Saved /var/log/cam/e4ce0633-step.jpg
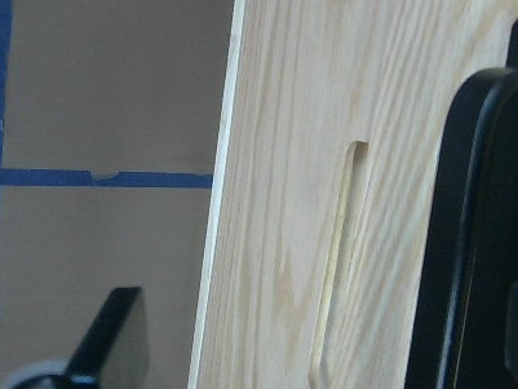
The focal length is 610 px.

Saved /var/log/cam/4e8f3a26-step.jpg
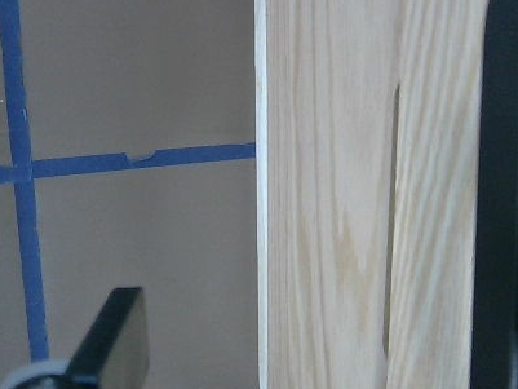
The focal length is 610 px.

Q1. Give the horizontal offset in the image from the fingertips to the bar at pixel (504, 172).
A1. Right by 3.5 cm.

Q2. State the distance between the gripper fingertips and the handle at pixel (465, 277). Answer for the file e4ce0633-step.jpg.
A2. 3.7 cm.

